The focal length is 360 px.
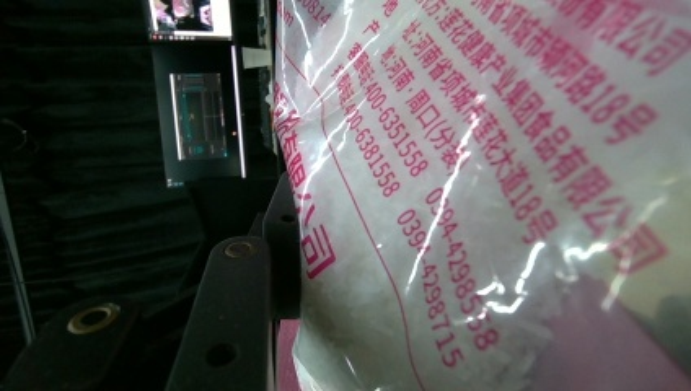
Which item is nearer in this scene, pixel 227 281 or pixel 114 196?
pixel 227 281

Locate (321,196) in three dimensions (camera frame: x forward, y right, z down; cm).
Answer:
(9.0, -0.6, 0.0)

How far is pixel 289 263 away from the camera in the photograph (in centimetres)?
8.9

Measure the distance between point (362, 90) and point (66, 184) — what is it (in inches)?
93.25

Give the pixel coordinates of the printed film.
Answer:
[457, 163]

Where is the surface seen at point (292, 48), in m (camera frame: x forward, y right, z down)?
(0.130, -0.020, -0.054)

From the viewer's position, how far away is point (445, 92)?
8.0 centimetres

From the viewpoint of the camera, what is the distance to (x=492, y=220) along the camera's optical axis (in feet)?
0.226

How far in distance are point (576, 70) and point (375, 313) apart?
0.062 metres

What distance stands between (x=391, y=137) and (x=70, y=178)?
7.741 feet

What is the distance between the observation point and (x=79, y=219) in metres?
1.955

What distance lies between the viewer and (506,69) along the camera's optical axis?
0.239ft

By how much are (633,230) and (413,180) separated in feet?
0.131

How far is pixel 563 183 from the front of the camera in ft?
0.207

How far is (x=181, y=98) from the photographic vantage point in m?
1.526

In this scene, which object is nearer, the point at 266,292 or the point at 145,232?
the point at 266,292

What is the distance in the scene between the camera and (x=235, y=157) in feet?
5.270

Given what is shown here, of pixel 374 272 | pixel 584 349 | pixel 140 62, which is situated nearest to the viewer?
pixel 584 349
